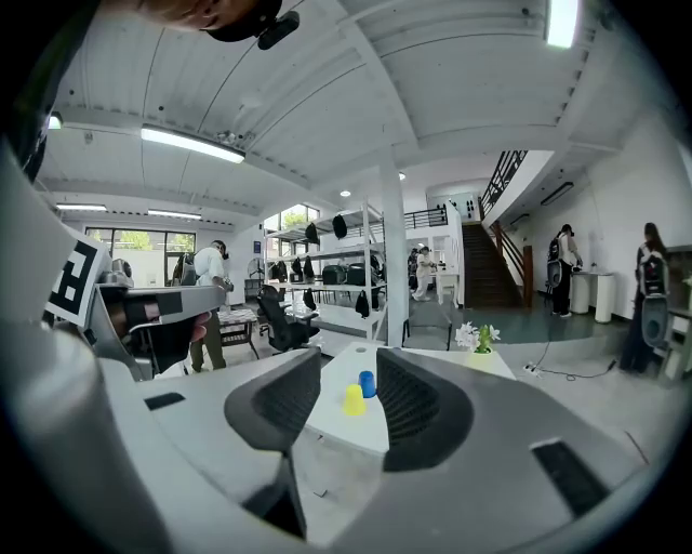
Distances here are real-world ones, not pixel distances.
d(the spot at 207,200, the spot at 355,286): 13.1 ft
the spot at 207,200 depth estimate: 9.6 ft
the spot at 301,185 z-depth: 8.9 ft
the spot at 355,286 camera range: 5.8 ft
